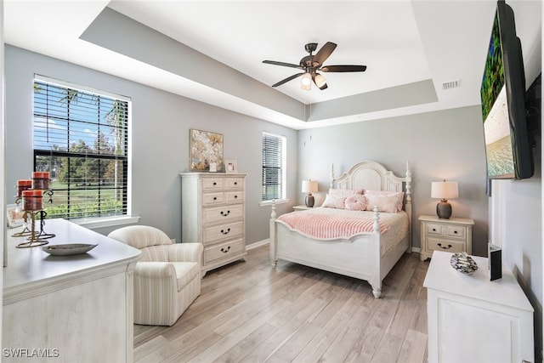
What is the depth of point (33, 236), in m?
1.33
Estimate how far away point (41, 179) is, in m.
1.46
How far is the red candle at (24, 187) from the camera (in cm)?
152.2
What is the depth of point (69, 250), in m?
1.15
